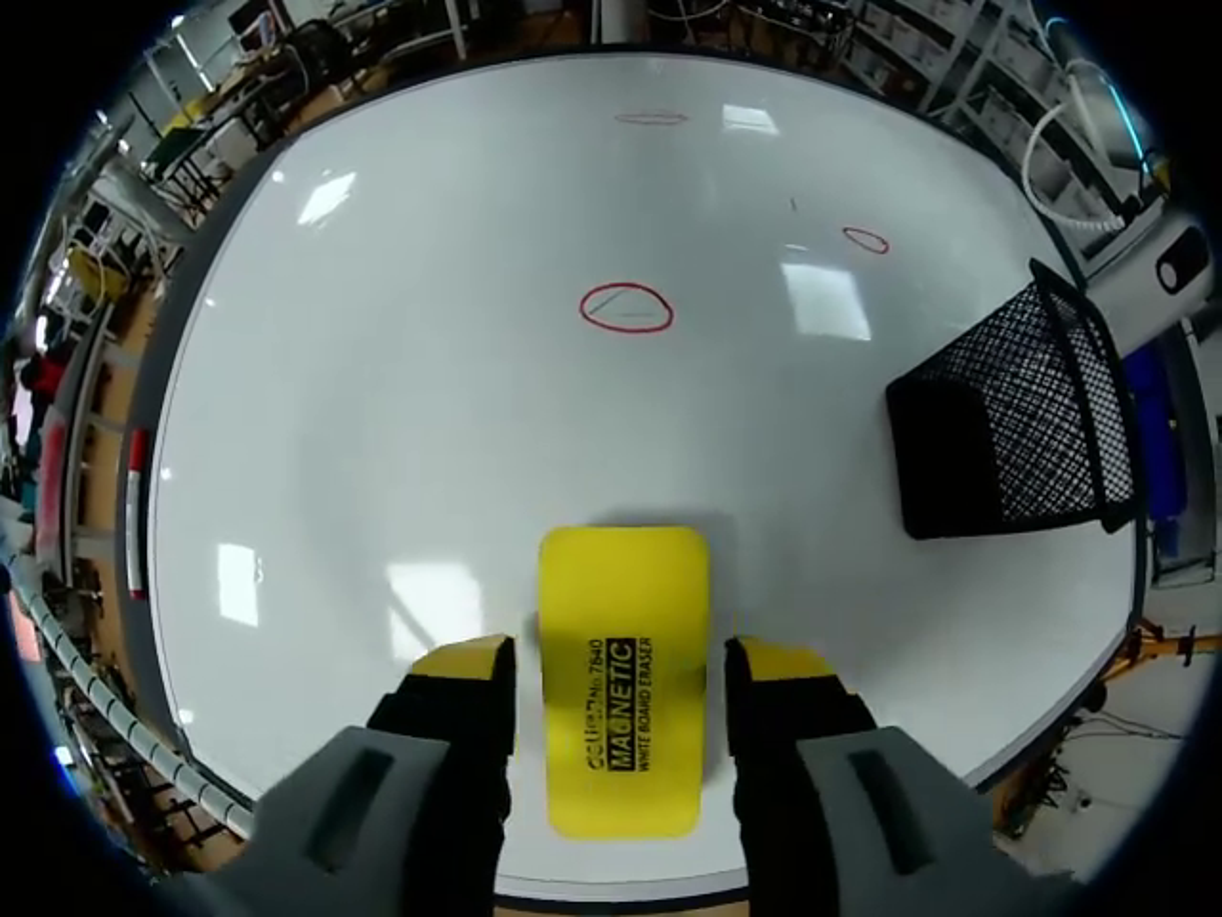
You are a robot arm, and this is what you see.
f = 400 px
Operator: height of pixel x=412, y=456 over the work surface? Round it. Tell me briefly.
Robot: It's 0 in up.
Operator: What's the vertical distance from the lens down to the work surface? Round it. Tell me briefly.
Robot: The camera is at 6 in.
